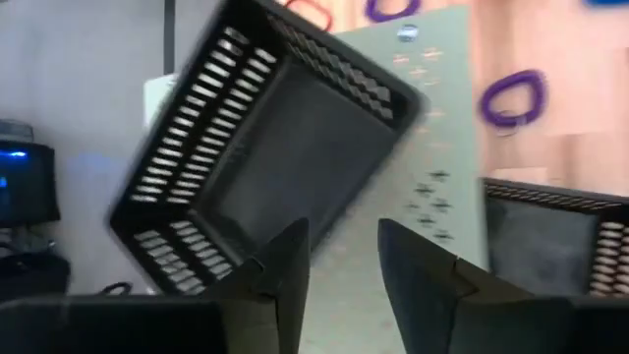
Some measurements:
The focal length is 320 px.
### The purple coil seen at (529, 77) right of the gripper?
yep

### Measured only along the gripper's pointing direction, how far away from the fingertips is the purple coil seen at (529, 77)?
19.4 cm

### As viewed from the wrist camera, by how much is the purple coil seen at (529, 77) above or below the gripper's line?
4.6 cm up

